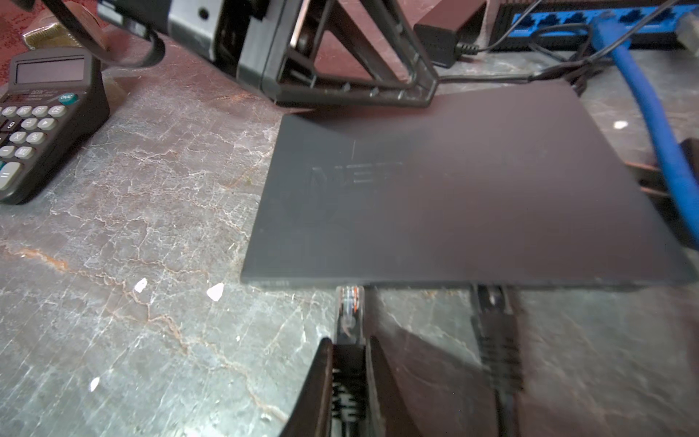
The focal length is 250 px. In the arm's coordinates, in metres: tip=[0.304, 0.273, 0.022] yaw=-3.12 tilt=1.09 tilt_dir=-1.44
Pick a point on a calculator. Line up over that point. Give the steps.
Calculator: pixel (54, 106)
Spot straight below the gripper: (348, 356)
Gap right in the picture ≈ -0.257 m
Gap up in the picture ≈ 0.186 m
Picture right, in the arm's axes = (cos(yaw), sin(yaw)) = (cos(-3.12), sin(-3.12)) = (-1.000, -0.022)
Picture up, in the arm's axes = (-sin(yaw), cos(yaw)) = (0.022, -1.000)
Move = gap right × picture right + gap up × picture up = -0.257 × (-1.000, -0.022) + 0.186 × (0.022, -1.000) = (0.261, -0.180) m
Goal = tip + move = (0.304, 0.273) + (0.261, -0.180) = (0.565, 0.093) m
Length of the move = √(0.261² + (-0.180)²) = 0.317 m
Lined up before the move (within 0.02 m)? 0.317 ≥ 0.02, so no
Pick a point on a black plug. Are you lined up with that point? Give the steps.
Black plug: pixel (447, 31)
Spot straight below the gripper: (348, 356)
Gap right in the picture ≈ 0.080 m
Gap up in the picture ≈ 0.187 m
Picture right, in the arm's axes = (cos(yaw), sin(yaw)) = (cos(-3.12), sin(-3.12)) = (-1.000, -0.022)
Picture up, in the arm's axes = (-sin(yaw), cos(yaw)) = (0.022, -1.000)
Move = gap right × picture right + gap up × picture up = 0.080 × (-1.000, -0.022) + 0.187 × (0.022, -1.000) = (-0.076, -0.189) m
Goal = tip + move = (0.304, 0.273) + (-0.076, -0.189) = (0.228, 0.084) m
Length of the move = √((-0.076)² + (-0.189)²) = 0.204 m
Lined up (within 0.02 m)? 0.204 ≥ 0.02, so no
